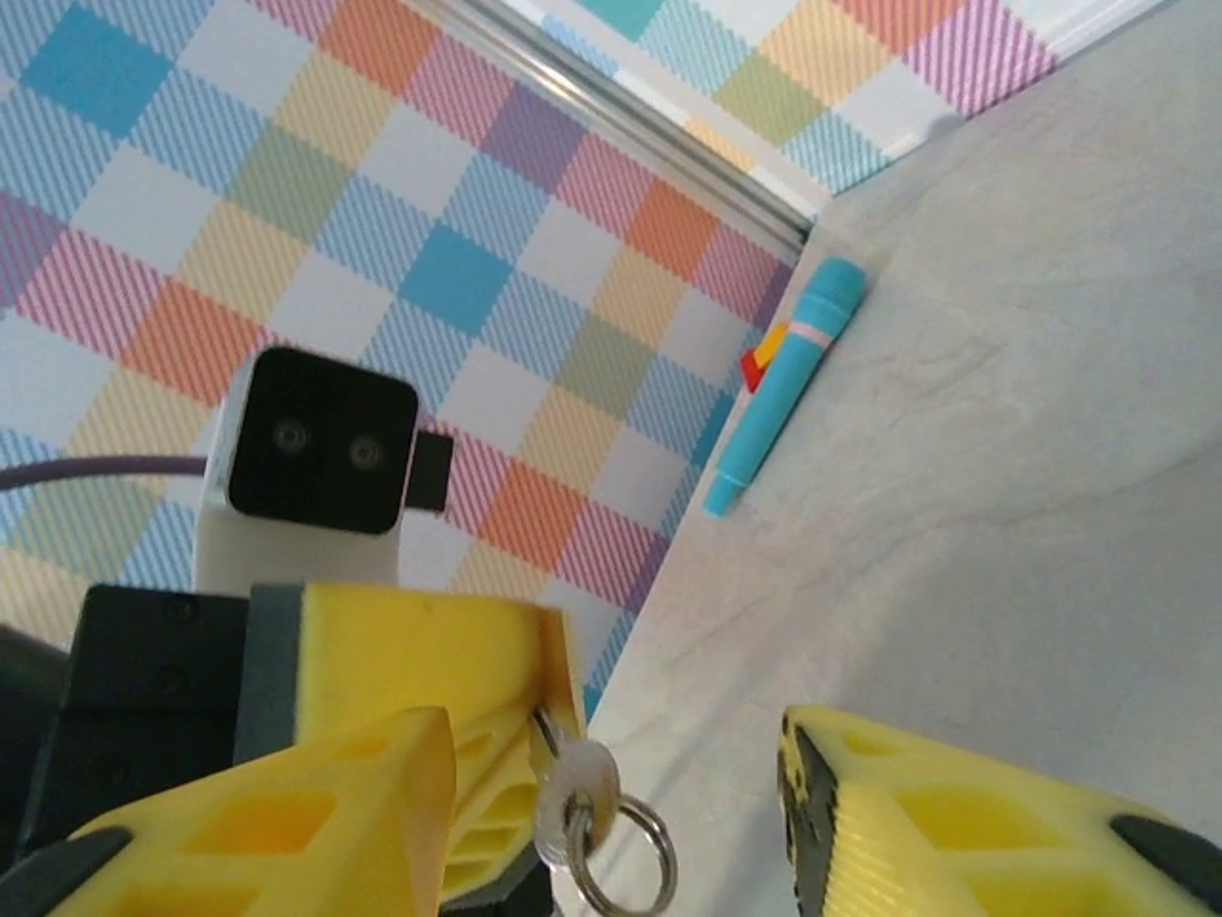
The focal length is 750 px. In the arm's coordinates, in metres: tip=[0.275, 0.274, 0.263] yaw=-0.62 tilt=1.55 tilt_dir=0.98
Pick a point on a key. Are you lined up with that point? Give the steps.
Key: pixel (569, 793)
Spot straight below the gripper: right of the image
Offset right in the image ≈ -0.008 m
Offset up in the image ≈ -0.002 m
Image right, in the arm's axes = (cos(yaw), sin(yaw)) = (cos(-0.62), sin(-0.62)) = (0.814, -0.581)
Image up, in the arm's axes = (-sin(yaw), cos(yaw)) = (0.581, 0.814)
Move = offset right × image right + offset up × image up = -0.008 × (0.814, -0.581) + (-0.002) × (0.581, 0.814) = (-0.008, 0.003) m
New position = tip + move = (0.275, 0.274) + (-0.008, 0.003) = (0.267, 0.277) m
Length of the move = √((-0.008)² + 0.003²) = 0.009 m
Lined up (within 0.02 m)? 0.009 < 0.02, so yes
